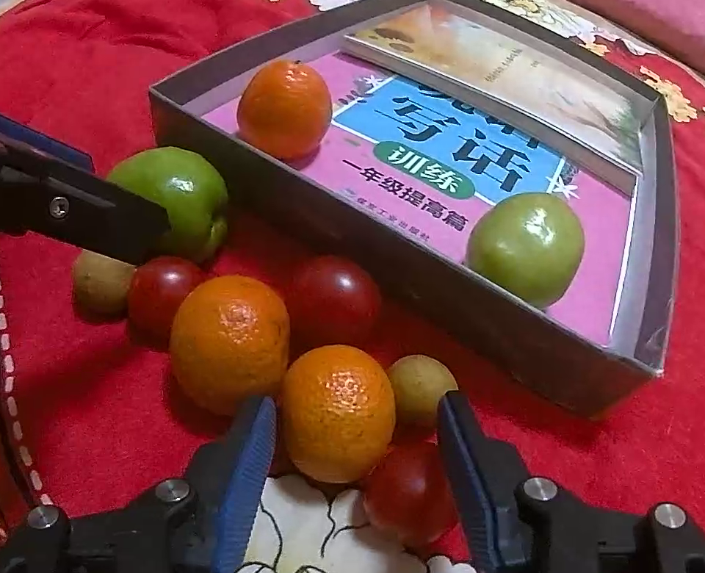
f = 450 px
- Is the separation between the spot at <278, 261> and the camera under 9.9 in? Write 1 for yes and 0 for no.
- 1
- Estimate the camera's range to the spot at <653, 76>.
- Around 13.8 in
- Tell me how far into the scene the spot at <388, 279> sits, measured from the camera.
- Around 6.0 in
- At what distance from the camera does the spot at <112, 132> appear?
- Around 7.6 in
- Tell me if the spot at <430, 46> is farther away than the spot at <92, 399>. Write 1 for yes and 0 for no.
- 1
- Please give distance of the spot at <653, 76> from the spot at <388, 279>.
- Around 16.3 in
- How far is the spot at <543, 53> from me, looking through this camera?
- Around 12.4 in
